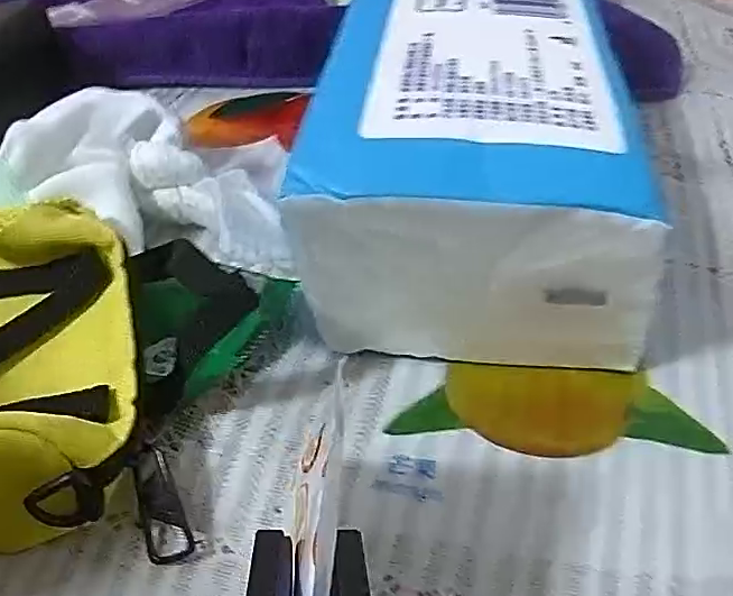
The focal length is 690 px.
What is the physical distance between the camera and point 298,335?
195mm

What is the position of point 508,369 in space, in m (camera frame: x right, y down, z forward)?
(0.038, 0.019, 0.180)

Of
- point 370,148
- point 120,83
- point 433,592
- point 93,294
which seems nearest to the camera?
point 433,592

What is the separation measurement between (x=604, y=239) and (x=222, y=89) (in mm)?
222

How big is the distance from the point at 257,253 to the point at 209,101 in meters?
0.14

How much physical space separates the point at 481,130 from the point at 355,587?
4.24 inches

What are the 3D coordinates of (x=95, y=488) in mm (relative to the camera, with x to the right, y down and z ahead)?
(-61, 43, 144)

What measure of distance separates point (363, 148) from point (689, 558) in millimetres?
120

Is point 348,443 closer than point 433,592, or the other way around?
point 433,592

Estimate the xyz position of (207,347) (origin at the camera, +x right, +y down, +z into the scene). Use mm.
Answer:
(-38, 12, 161)

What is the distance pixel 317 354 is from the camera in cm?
18.9

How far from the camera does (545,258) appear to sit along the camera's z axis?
15.2 centimetres

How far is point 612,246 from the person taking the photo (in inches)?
5.78

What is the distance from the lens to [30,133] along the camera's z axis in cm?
21.8

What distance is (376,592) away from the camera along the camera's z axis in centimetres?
13.8

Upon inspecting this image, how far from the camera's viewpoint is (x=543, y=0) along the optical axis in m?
0.21

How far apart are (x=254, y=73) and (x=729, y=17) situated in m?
0.28

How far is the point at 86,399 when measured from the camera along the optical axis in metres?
0.16

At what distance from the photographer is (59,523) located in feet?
0.48

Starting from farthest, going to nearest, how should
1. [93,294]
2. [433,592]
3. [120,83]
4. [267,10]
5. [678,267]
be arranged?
[120,83]
[267,10]
[678,267]
[93,294]
[433,592]

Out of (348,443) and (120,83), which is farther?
(120,83)

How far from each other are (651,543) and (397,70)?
136 mm
